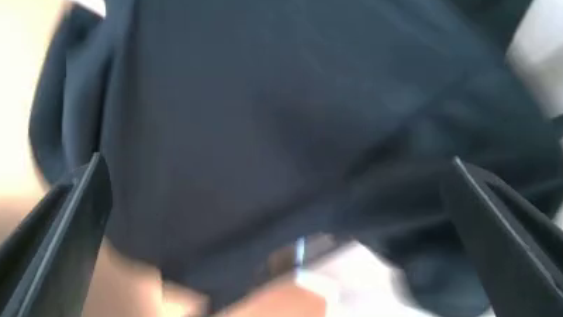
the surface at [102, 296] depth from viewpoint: 1.1 m
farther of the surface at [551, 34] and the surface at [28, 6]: The surface at [28, 6]
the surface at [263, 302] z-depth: 1.3 m
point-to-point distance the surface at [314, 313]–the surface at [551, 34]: 1.0 m
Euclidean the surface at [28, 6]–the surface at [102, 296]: 0.9 m
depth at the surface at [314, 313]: 1.4 m
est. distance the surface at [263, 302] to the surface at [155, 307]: 0.3 m
